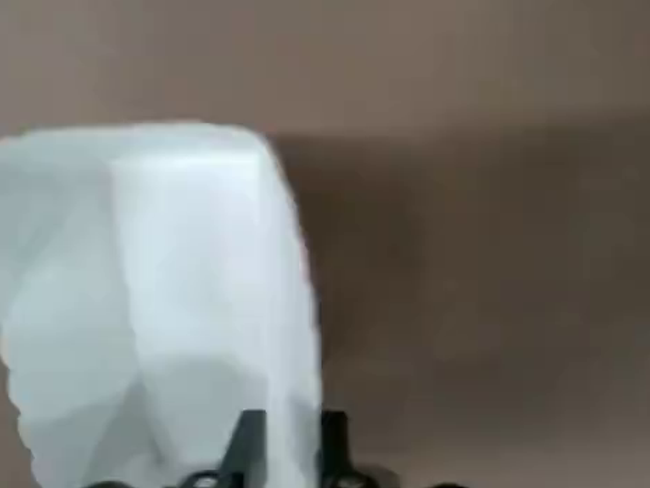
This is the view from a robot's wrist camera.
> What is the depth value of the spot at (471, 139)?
0.164 m
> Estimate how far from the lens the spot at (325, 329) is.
0.179 m
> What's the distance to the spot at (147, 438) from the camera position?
0.176 m
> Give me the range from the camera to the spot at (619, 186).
0.168 m
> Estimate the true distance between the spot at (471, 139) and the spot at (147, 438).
0.141 m
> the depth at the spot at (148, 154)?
0.154 m
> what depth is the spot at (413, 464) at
0.190 m
